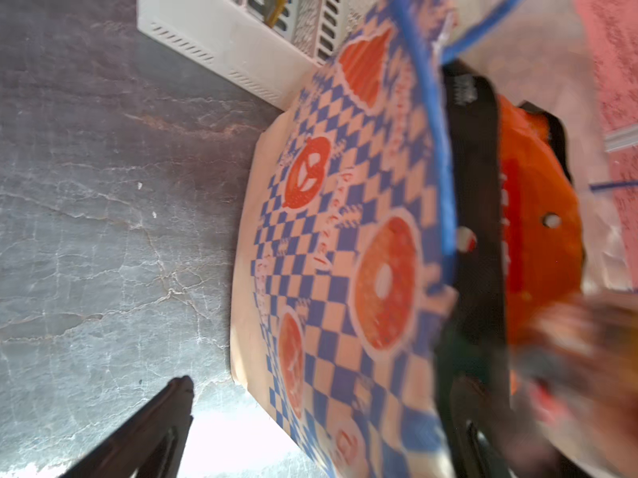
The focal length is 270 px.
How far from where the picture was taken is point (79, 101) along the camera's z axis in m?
0.24

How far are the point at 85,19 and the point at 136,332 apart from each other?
0.28 m

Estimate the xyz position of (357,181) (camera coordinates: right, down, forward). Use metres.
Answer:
(0.020, -0.029, 0.142)

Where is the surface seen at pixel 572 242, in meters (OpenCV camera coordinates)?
(0.142, 0.002, 0.148)

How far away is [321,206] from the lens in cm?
16.3

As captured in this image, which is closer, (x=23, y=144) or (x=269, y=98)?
(x=23, y=144)

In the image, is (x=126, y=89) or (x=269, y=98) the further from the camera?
(x=269, y=98)

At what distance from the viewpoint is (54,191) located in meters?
0.23

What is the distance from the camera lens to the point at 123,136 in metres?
0.26

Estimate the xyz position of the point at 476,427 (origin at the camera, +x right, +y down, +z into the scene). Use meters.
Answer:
(0.047, 0.052, 0.079)

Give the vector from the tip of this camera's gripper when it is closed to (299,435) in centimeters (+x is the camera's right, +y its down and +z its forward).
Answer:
(-1.2, 5.5, 5.7)

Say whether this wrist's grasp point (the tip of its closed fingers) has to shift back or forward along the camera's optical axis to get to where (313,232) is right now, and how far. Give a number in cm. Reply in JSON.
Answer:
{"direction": "forward", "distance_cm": 6.7}

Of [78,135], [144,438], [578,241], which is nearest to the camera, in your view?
[144,438]

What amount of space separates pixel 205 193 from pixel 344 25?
1.202ft

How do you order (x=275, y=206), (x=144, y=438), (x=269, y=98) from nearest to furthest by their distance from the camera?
(x=144, y=438) < (x=275, y=206) < (x=269, y=98)

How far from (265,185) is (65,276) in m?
0.18

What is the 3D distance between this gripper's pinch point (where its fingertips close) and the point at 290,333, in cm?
6.5

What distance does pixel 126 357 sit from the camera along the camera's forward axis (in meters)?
0.24

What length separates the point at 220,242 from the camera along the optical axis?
29.7 cm

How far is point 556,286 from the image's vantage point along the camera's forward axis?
0.482 ft

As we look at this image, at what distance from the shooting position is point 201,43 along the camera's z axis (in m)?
0.28

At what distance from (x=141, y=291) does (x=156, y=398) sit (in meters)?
0.20

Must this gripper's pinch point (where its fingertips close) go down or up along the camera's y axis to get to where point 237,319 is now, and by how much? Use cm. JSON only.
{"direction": "down", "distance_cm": 2.5}

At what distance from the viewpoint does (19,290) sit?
21.0 centimetres

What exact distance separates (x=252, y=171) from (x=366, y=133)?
193 mm

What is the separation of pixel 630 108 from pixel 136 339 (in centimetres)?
99.3
